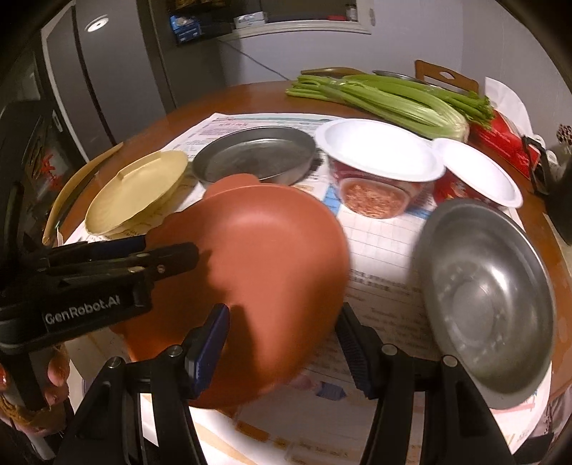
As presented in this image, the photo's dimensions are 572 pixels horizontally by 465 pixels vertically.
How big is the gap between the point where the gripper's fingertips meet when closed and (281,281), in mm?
19

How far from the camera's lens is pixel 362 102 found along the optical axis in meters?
0.315

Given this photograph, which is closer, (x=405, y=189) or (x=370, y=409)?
(x=370, y=409)

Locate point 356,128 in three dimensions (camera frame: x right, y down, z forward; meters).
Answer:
(0.068, -0.114, 0.176)

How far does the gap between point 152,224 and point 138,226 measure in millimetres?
17

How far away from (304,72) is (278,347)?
144.2cm

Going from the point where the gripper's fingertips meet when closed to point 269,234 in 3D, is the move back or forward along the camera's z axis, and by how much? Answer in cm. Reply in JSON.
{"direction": "forward", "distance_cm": 2.5}

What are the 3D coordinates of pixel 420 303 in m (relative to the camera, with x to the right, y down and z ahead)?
(0.091, 0.035, 0.123)

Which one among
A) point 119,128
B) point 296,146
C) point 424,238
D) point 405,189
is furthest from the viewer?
point 119,128

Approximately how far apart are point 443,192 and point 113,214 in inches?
14.24

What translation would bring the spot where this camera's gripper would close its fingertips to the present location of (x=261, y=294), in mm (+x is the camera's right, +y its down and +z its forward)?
(-15, -9, 7)

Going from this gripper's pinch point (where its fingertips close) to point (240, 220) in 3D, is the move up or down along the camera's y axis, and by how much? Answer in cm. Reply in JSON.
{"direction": "up", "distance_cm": 5.9}

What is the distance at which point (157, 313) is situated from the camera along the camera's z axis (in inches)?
4.82

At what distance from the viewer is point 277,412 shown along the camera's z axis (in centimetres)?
9.5

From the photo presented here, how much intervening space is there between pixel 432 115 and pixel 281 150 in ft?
0.821

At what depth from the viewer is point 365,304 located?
12.8 centimetres

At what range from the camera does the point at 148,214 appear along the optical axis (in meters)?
0.178

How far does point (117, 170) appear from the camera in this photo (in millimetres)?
308

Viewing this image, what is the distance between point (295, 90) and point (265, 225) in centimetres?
43.4

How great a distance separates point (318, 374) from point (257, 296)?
6.1cm

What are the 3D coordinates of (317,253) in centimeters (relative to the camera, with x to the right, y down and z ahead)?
(2.1, 0.2, 13.6)

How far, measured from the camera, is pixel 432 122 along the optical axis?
24.1cm

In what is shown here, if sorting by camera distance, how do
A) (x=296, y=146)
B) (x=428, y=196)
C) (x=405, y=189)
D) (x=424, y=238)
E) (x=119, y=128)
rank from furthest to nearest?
(x=119, y=128), (x=296, y=146), (x=428, y=196), (x=405, y=189), (x=424, y=238)

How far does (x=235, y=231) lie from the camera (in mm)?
159

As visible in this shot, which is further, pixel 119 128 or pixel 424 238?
pixel 119 128

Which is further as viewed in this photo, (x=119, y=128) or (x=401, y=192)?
(x=119, y=128)

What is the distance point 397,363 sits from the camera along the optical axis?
0.205 ft
